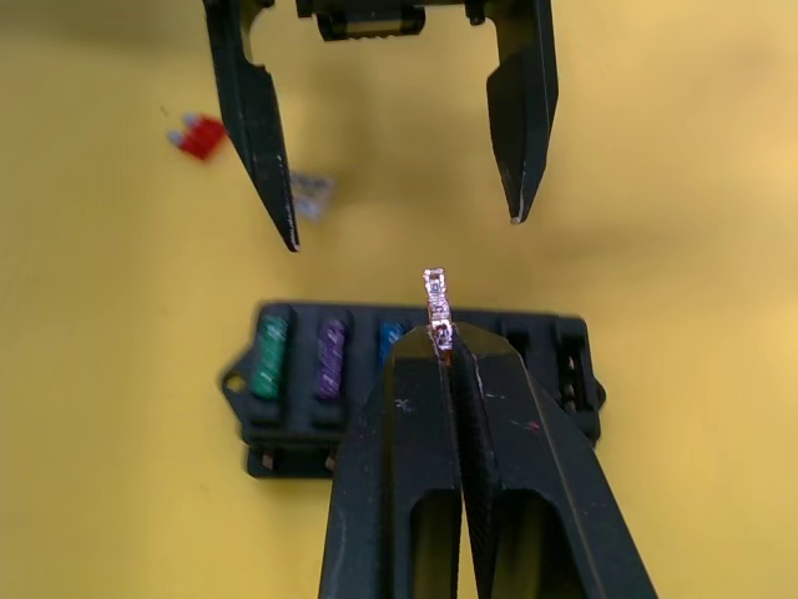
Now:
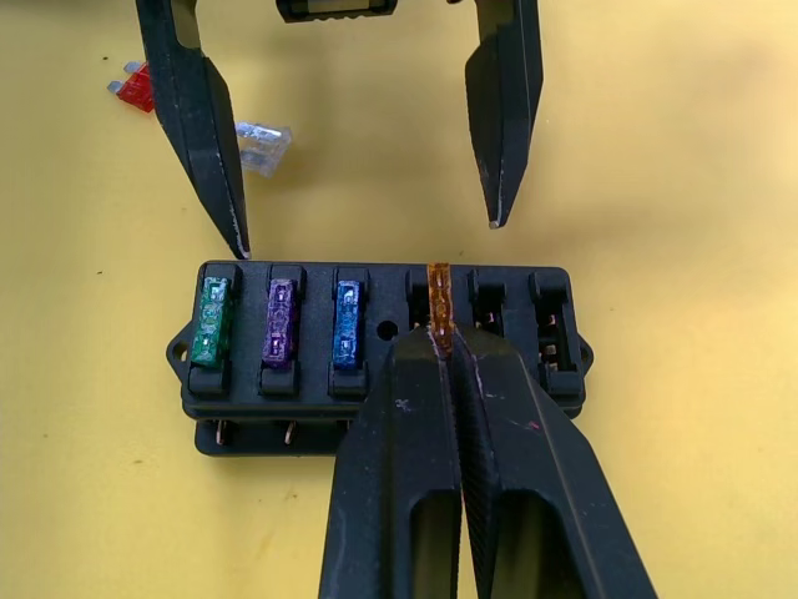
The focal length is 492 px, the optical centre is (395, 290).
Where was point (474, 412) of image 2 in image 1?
on the gripper
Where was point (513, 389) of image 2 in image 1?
on the gripper
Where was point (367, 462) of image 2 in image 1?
on the gripper
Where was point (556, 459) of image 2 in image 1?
on the gripper
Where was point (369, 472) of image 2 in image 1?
on the gripper
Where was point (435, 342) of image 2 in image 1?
on the gripper
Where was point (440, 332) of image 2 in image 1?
on the gripper
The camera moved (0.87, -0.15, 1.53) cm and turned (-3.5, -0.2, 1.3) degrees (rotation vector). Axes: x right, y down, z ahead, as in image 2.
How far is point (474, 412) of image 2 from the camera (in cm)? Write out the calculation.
Same point in image 1: it moves with the camera, so can't triangulate
Depth by eye ≈ 6.7 cm
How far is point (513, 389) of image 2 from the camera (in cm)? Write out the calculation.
Same point in image 1: it moves with the camera, so can't triangulate
Depth by eye ≈ 7.0 cm
